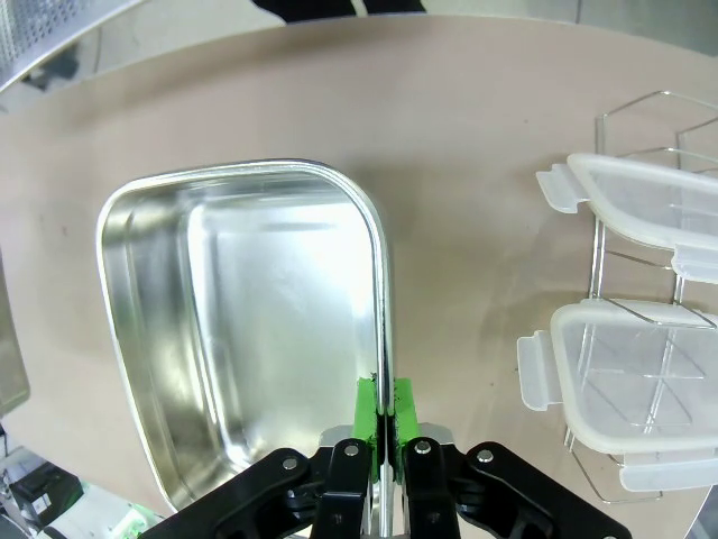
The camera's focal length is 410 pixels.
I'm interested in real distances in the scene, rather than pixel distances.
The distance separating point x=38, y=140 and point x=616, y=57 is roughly 678 mm.
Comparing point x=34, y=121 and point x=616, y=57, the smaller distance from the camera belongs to point x=616, y=57.
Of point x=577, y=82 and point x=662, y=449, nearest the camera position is point x=662, y=449.
